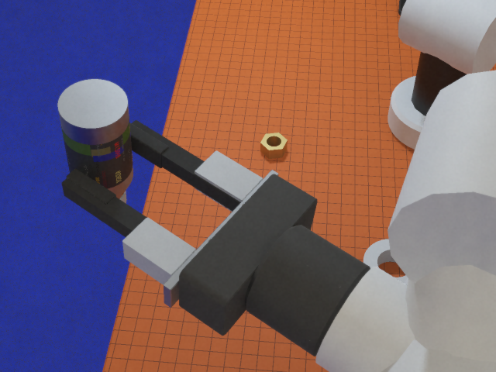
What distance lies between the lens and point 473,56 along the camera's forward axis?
27.67 inches

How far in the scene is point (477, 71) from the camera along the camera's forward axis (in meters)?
0.73

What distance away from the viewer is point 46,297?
1.61 meters

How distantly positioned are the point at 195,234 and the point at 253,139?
14.7 cm

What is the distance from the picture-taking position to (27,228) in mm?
1740

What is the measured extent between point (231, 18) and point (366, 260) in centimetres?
43.5

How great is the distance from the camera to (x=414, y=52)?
0.93 m

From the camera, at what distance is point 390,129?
839 millimetres

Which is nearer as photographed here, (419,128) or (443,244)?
(443,244)

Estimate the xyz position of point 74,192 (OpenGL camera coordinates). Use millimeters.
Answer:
(-111, -4, -477)

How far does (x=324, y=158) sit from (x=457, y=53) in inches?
7.09

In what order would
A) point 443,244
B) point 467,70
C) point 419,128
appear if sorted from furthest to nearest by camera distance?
point 419,128 → point 467,70 → point 443,244

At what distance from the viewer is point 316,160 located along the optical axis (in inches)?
31.83

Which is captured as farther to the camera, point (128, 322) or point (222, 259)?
point (128, 322)

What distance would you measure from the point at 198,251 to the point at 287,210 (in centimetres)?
6.1

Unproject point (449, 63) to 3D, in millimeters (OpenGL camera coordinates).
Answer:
(200, 121, -739)

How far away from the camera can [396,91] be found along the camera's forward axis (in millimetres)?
830
